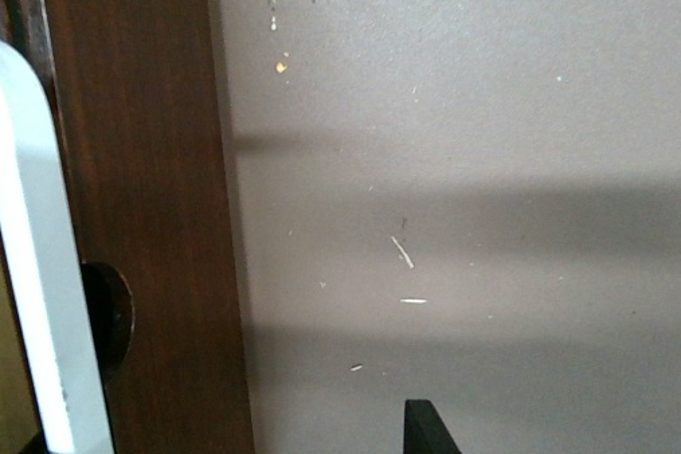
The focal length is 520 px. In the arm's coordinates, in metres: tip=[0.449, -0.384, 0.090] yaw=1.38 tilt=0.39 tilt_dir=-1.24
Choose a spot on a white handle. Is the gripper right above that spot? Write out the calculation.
White handle: pixel (4, 92)
Where the gripper would land: (330, 290)
Offset right in the image: about -0.028 m
Offset up in the image: about 0.102 m
Image right, in the arm's axes = (cos(yaw), sin(yaw)) = (cos(1.38), sin(1.38)) = (0.190, 0.982)
Image up, in the arm's axes = (-sin(yaw), cos(yaw)) = (-0.982, 0.190)
Move = offset right * image right + offset up * image up = -0.028 * (0.190, 0.982) + 0.102 * (-0.982, 0.190) = (-0.105, -0.008) m
Goal = tip + move = (0.449, -0.384) + (-0.105, -0.008) = (0.344, -0.392) m
Length of the move = sqrt((-0.105)^2 + (-0.008)^2) = 0.105 m
Lined up (within 0.02 m)? 0.105 >= 0.02, so no
